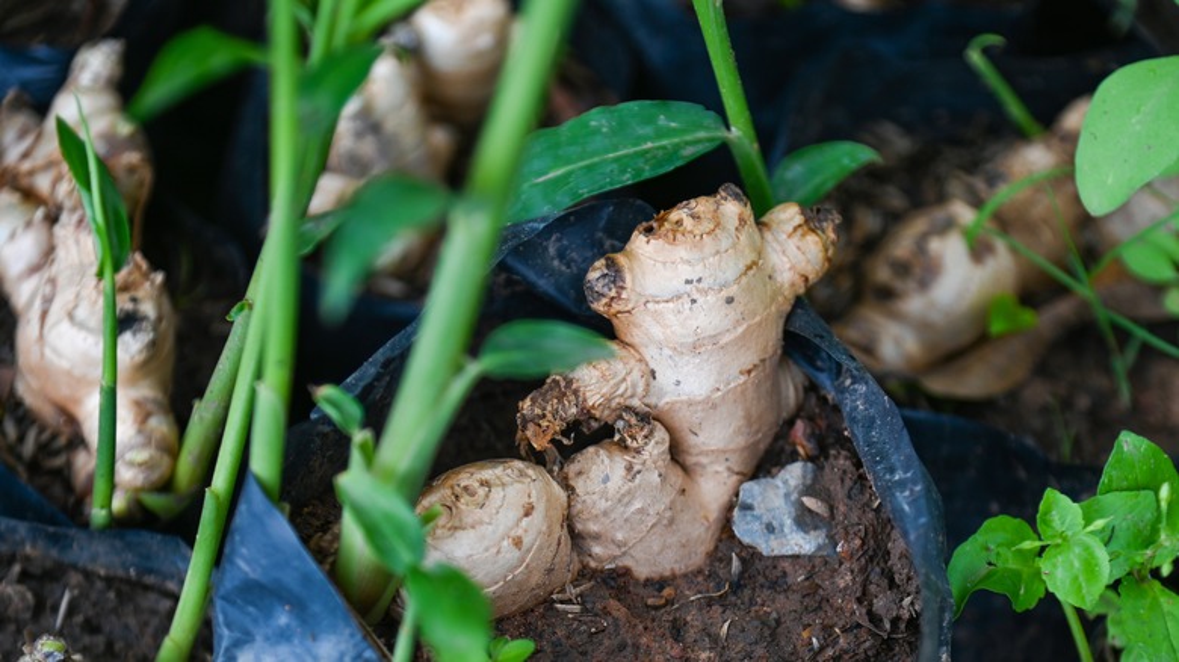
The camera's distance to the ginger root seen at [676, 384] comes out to 55 cm.
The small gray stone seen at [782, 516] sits 56 cm from the camera.
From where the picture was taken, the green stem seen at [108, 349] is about 54 cm away.
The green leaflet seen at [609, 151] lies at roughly 56 cm from the camera.
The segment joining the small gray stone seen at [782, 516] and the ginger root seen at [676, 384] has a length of 5 cm.
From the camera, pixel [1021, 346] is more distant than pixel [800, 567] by 18 cm.
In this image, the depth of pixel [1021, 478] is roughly 65 cm.
